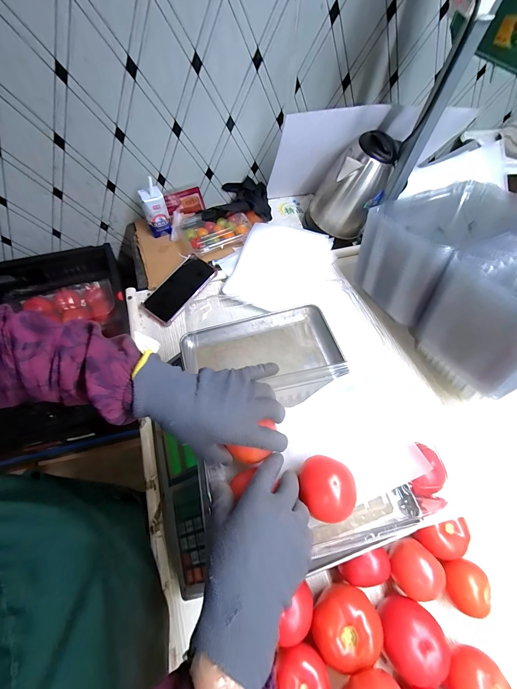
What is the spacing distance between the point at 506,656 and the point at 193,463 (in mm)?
666

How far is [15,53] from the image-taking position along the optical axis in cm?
46.9

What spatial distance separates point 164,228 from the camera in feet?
2.294

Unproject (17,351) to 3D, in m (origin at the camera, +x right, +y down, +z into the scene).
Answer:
(-0.221, 0.007, 0.259)

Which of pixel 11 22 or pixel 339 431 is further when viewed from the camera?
pixel 11 22

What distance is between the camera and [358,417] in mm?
409

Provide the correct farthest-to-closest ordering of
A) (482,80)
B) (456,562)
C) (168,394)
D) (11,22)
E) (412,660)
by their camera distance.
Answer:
(482,80) → (11,22) → (456,562) → (412,660) → (168,394)

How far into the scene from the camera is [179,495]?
1.320 ft

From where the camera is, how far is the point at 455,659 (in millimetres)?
339

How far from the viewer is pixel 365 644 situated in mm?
324

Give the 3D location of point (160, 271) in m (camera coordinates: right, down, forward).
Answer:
(-0.230, -0.171, 0.661)

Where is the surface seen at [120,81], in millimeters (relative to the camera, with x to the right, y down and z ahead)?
(-251, -478, 514)

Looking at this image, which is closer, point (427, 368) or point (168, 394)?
point (168, 394)

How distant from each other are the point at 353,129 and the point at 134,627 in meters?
0.828

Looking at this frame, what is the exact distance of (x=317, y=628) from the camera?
338 mm

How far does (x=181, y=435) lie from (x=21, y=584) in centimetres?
14.0

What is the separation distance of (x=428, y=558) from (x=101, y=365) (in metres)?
0.463

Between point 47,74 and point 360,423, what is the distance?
772 millimetres

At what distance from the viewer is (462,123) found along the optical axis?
64.4 centimetres

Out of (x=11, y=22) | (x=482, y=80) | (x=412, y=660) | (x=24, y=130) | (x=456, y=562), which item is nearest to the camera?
(x=412, y=660)

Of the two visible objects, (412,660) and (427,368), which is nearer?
(412,660)

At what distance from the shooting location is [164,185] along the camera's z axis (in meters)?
0.693

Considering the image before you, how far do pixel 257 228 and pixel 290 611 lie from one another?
0.699 metres
